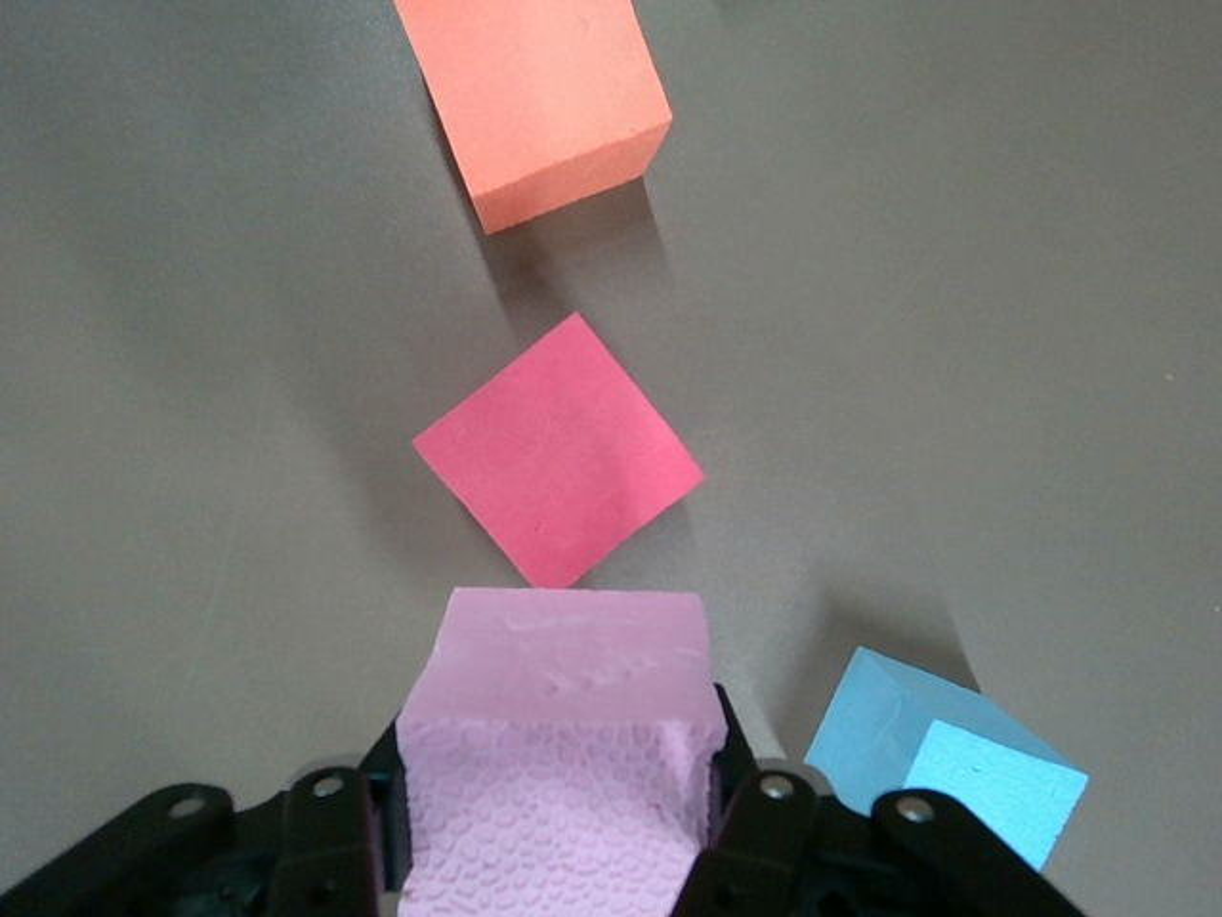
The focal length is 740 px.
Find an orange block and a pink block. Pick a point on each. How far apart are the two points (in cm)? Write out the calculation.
Orange block: pixel (545, 86), depth ≈ 19.8 cm
Pink block: pixel (558, 453), depth ≈ 21.0 cm
Difference in the image plane ≈ 9.8 cm
Depth difference = 21.0 - 19.8 = 1.2 cm
Distance = √(difference in the image plane² + depth difference²) = √(9.8² + 1.2²) = 9.9 cm
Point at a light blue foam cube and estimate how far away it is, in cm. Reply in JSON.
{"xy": [902, 726], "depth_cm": 24.7}
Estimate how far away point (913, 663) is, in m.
0.29
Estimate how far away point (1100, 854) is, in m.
0.31
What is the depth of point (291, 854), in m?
0.09
